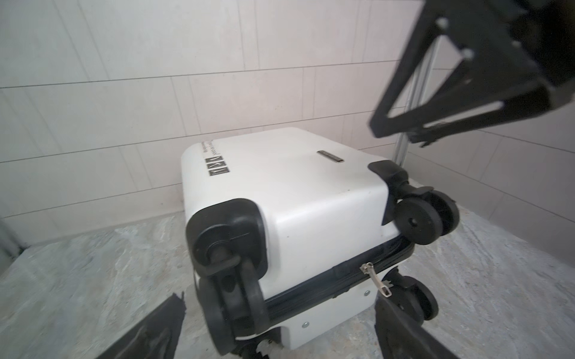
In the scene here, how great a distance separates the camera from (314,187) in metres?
0.236

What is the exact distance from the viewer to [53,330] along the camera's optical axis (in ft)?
1.095

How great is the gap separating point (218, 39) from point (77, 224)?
0.591 metres

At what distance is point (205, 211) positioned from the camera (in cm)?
19.8

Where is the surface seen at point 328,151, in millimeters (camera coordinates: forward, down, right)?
(339, -61, 85)

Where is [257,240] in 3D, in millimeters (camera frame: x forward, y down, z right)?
(202, 47, -21)

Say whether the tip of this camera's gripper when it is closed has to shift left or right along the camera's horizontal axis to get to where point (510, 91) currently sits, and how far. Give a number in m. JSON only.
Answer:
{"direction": "right", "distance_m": 0.121}

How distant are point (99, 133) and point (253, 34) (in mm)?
431

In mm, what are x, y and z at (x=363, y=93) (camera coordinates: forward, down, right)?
(650, -292, 277)

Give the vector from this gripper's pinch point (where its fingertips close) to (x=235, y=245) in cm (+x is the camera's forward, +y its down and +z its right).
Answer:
(10.1, -0.1, -4.0)

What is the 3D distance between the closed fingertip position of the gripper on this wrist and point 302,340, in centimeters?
24.3

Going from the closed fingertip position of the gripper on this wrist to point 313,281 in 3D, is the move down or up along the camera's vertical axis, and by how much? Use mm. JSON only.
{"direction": "down", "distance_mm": 49}

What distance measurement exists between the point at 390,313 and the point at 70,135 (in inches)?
26.47

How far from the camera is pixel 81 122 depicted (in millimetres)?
462

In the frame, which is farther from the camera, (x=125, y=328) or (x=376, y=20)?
(x=376, y=20)

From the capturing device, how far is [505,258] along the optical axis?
41.1 centimetres

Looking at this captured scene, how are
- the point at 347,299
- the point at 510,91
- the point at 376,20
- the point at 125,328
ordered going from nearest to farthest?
the point at 510,91, the point at 347,299, the point at 125,328, the point at 376,20

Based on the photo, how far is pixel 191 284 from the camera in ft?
1.294

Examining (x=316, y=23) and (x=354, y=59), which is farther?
(x=354, y=59)

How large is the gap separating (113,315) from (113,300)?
3.4 centimetres

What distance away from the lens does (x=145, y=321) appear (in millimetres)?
73

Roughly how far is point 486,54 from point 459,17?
0.026 meters

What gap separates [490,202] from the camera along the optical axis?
1.853ft

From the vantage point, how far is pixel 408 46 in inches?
5.20

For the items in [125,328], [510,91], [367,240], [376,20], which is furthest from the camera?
[376,20]

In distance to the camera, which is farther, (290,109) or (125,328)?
(290,109)

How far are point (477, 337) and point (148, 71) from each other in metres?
0.768
